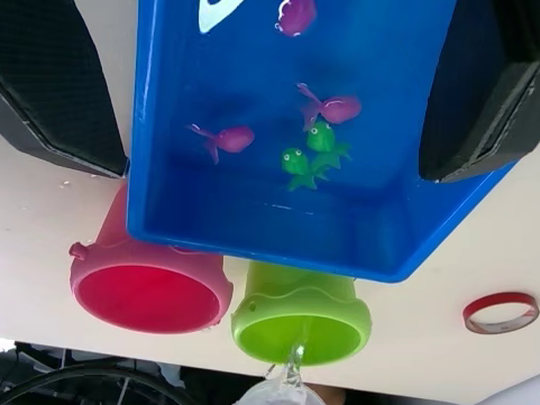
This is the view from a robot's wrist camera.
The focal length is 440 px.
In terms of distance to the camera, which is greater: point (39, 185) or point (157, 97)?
Point (39, 185).
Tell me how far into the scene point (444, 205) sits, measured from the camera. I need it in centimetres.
26.5 cm.
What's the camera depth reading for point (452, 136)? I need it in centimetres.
7.7 cm.
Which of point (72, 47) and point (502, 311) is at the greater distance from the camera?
Point (502, 311).
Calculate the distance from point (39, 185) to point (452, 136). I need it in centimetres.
37.3 cm.
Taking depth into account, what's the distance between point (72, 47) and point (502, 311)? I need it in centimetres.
59.5 cm.
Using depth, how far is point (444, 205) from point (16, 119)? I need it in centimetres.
24.5 cm.
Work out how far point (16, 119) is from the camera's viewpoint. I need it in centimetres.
7.0 cm.
